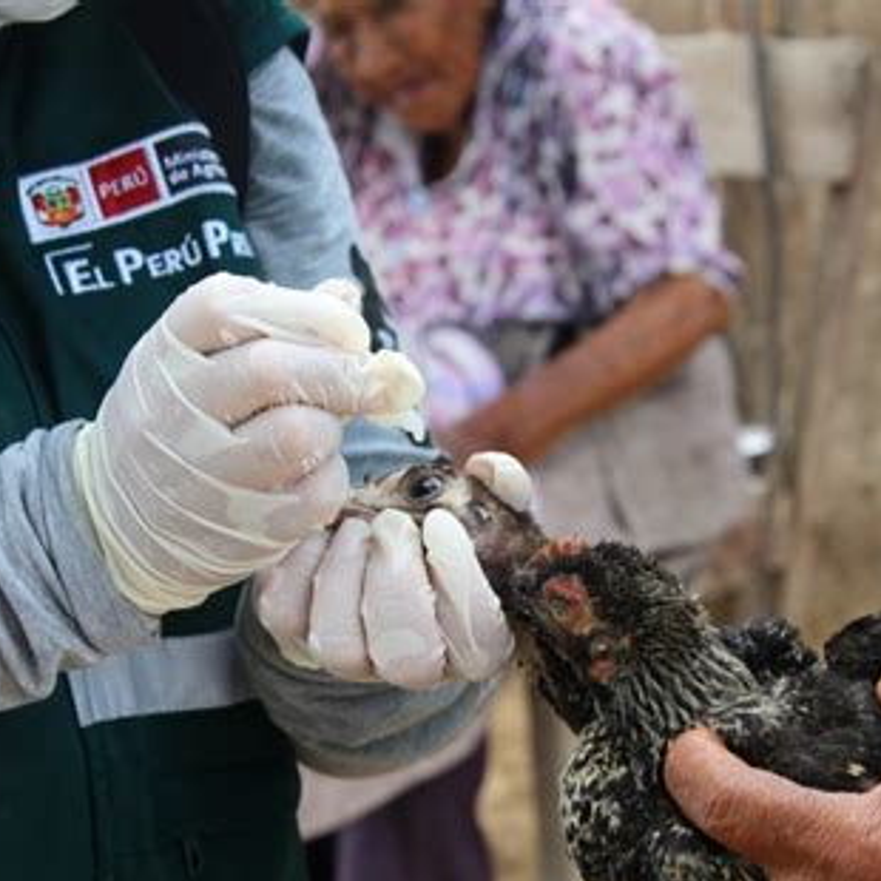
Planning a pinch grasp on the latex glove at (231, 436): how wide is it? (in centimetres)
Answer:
Best guess: 9.9 centimetres.
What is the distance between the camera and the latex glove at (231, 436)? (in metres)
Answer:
Its depth is about 1.082 metres.
